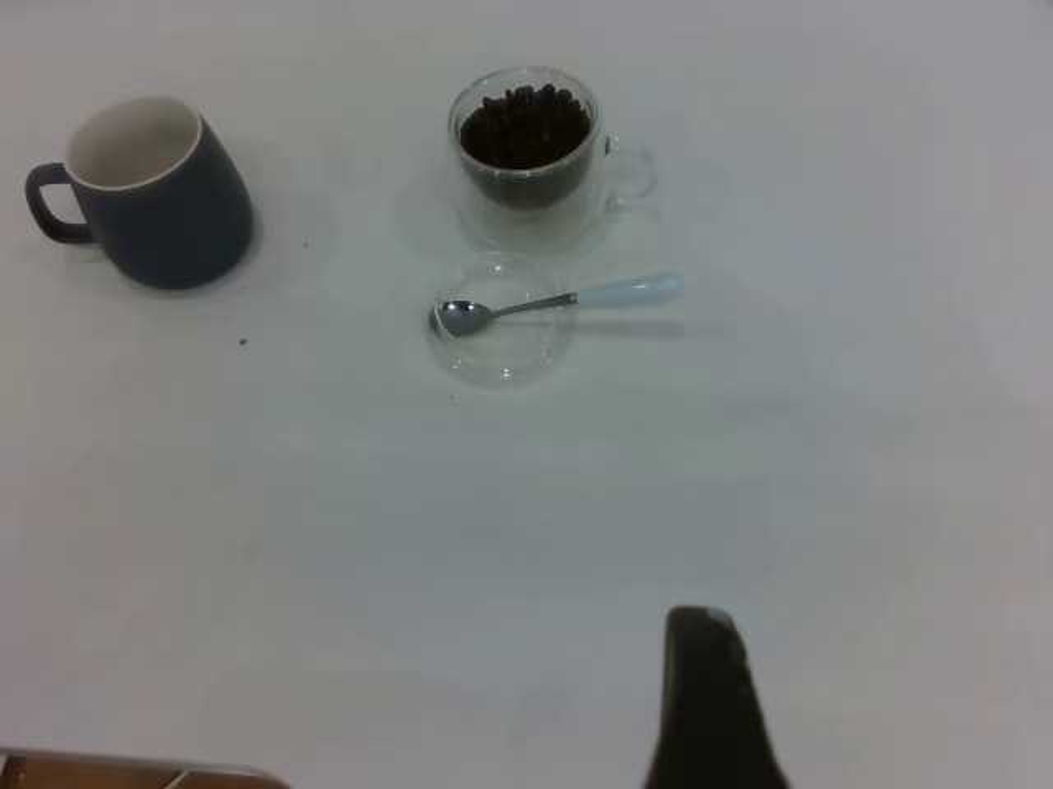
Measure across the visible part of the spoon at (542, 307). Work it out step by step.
Physical span ~ 13.9 cm
Opposite edges: (442, 320), (678, 290)
Apparent span = sqrt((678 - 442)**2 + (320 - 290)**2) = 238 px
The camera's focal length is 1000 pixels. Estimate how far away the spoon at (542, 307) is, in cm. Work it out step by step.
Distance from the camera = focal length * physical span / apparent span = 1000 * 13.9 / 238 = 58.4 cm
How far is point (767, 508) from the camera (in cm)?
50.8
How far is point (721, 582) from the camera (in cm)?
49.0
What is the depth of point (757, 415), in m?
0.537
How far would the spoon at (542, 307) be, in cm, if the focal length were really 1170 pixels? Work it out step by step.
Distance from the camera = focal length * physical span / apparent span = 1170 * 13.9 / 238 = 68.3 cm
